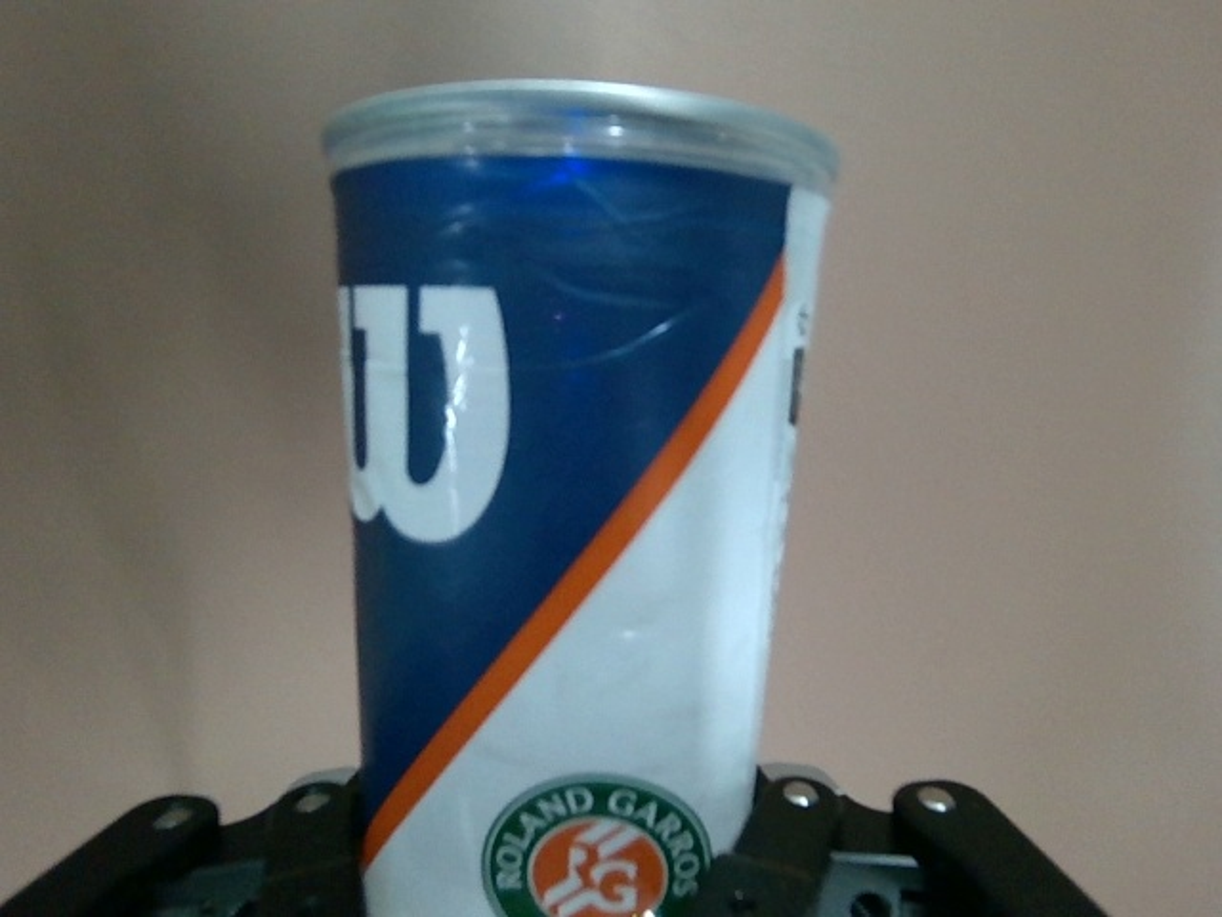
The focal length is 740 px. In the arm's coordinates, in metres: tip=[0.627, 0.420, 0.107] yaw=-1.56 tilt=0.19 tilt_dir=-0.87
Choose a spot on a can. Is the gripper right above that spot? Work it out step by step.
Can: at (579, 262)
Where the gripper would land: (567, 730)
Gap right in the picture ≈ -0.004 m
Gap up in the picture ≈ 0.083 m
Picture right, in the arm's axes = (cos(yaw), sin(yaw)) = (cos(-1.56), sin(-1.56)) = (0.011, -1.000)
Picture up, in the arm's axes = (-sin(yaw), cos(yaw)) = (1.000, 0.011)
Move = gap right × picture right + gap up × picture up = -0.004 × (0.011, -1.000) + 0.083 × (1.000, 0.011) = (0.083, 0.005) m
Goal = tip + move = (0.627, 0.420) + (0.083, 0.005) = (0.710, 0.425) m
Distance to move = √(0.083² + 0.005²) = 0.083 m
Lined up (within 0.02 m)? 0.083 ≥ 0.02, so no
